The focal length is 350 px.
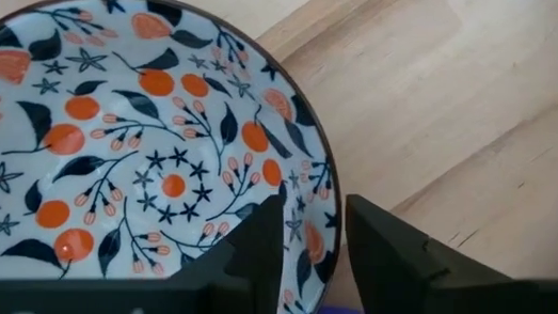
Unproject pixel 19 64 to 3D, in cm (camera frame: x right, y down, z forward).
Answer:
(-7.4, -2.6, 9.9)

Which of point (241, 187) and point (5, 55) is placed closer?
point (5, 55)

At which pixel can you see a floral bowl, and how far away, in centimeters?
[124,150], 12.9 centimeters

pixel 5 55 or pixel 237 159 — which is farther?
pixel 237 159

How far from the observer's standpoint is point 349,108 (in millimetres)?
144

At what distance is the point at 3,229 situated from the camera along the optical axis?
4.34 inches

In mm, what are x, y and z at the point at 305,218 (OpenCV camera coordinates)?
(8, 19, 108)

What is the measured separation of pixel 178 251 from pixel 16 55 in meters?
0.084

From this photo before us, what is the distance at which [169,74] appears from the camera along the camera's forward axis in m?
0.116

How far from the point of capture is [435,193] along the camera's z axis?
0.491 ft

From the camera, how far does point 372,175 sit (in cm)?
14.9

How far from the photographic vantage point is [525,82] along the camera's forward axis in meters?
0.142

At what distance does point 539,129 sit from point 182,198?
0.152 m

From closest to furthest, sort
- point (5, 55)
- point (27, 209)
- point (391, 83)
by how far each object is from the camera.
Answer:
point (5, 55), point (27, 209), point (391, 83)

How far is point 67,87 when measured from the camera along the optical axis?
0.367ft

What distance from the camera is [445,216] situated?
0.496 feet

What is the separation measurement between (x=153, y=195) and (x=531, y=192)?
0.527 ft

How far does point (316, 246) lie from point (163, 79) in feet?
0.244
